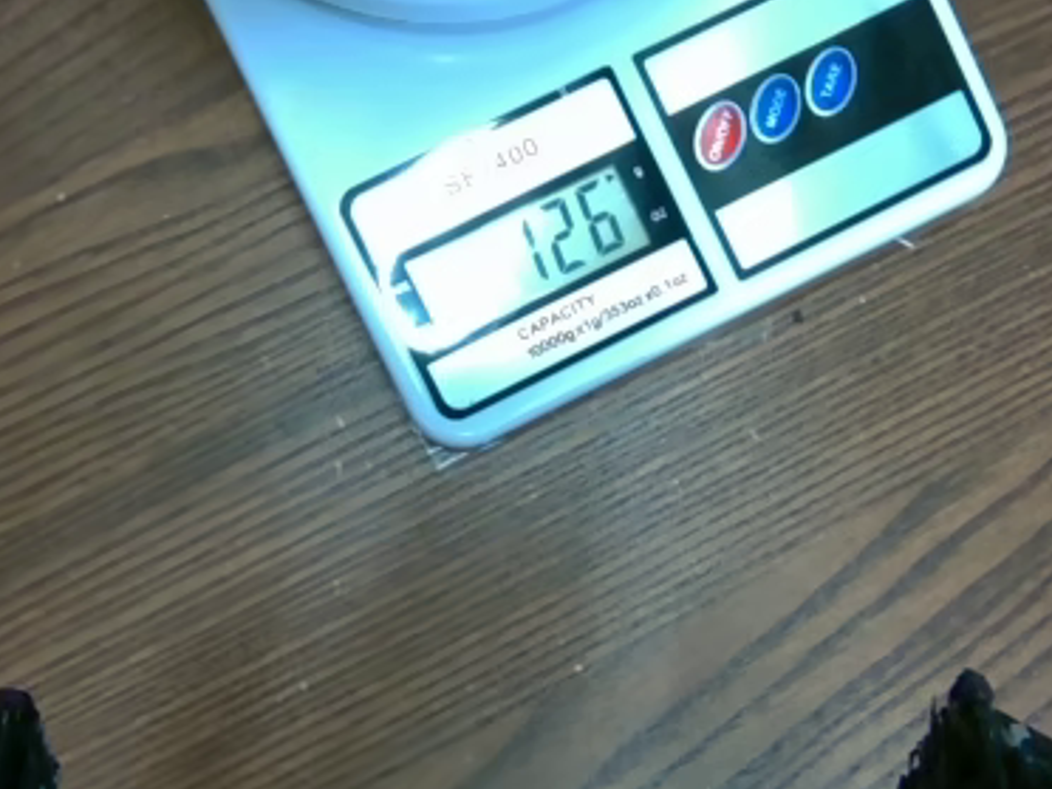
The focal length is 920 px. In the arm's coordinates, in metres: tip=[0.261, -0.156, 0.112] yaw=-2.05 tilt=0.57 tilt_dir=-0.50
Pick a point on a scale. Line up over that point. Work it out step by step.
Scale: pixel (620, 108)
Where the gripper would land: (490, 624)
Error right in the image ~ 0.028 m
Error up in the image ~ 0.116 m
Image right, in the arm's axes = (cos(yaw), sin(yaw)) = (cos(-2.05), sin(-2.05)) = (-0.461, -0.887)
Image up, in the arm's axes = (-sin(yaw), cos(yaw)) = (0.887, -0.461)
Move = error right * image right + error up * image up = 0.028 * (-0.461, -0.887) + 0.116 * (0.887, -0.461) = (0.090, -0.078) m
Target = tip + move = (0.261, -0.156) + (0.090, -0.078) = (0.351, -0.234) m
Distance to move = sqrt(0.090**2 + (-0.078)**2) = 0.119 m
Already lined up (within 0.02 m)? 0.119 >= 0.02, so no
